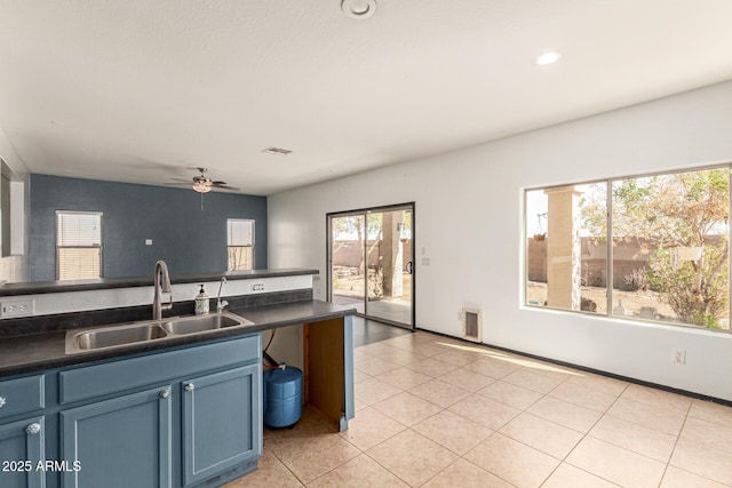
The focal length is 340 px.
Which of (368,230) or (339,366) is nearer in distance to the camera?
(339,366)

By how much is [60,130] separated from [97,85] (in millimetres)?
1672

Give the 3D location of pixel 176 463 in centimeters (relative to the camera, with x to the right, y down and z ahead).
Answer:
(-96, 111, 171)

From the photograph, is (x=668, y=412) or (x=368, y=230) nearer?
(x=668, y=412)

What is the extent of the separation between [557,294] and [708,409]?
1496mm

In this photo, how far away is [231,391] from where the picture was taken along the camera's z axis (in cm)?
189

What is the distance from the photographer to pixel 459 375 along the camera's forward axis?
3.47m

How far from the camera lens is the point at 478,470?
2.02m

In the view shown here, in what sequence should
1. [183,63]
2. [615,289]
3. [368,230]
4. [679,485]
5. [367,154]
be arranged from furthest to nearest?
[368,230], [367,154], [615,289], [183,63], [679,485]

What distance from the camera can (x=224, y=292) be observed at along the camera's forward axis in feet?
8.13

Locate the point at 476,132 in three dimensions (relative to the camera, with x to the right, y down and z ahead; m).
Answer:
(1.29, -1.31, 3.95)

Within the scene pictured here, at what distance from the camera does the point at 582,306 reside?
368 centimetres

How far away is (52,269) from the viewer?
20.9 ft

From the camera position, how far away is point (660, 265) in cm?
324

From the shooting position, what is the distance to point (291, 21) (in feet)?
6.56

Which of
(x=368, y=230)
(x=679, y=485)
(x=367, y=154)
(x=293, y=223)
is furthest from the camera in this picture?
(x=293, y=223)

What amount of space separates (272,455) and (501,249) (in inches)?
131

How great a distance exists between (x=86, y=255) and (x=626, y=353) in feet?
29.0

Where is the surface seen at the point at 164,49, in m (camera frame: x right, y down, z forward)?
(-1.36, -1.31, 2.27)

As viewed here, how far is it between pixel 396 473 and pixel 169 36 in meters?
3.03

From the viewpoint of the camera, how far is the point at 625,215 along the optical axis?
3.43 metres

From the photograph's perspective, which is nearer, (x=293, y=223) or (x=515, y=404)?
(x=515, y=404)

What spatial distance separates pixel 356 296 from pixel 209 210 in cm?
438
